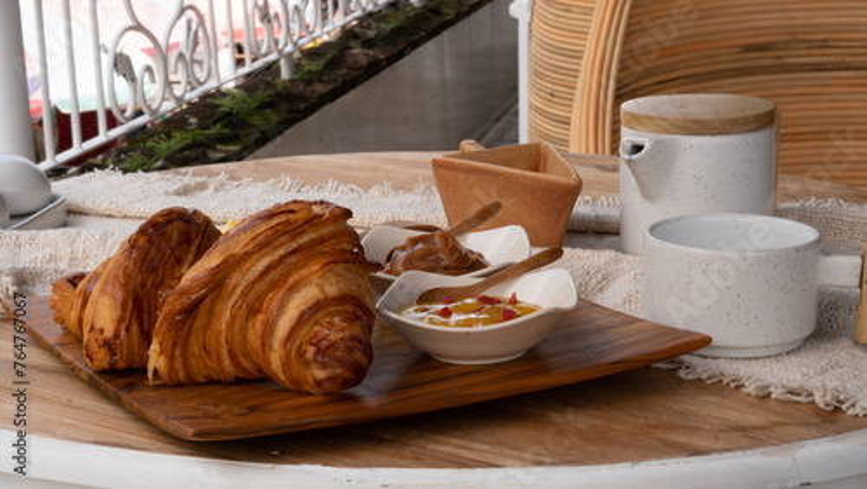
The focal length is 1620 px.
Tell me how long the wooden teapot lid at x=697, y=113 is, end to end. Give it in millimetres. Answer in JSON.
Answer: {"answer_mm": 96}
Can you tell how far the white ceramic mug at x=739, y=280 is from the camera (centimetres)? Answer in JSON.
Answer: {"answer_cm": 82.4}
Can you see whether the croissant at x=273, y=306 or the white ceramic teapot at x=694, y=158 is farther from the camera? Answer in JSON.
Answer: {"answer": "white ceramic teapot"}
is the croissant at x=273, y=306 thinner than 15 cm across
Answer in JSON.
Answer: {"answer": true}
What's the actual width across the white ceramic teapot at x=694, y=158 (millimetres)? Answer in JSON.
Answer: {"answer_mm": 100}
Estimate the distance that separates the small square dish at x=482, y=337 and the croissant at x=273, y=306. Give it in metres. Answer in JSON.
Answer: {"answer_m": 0.102}
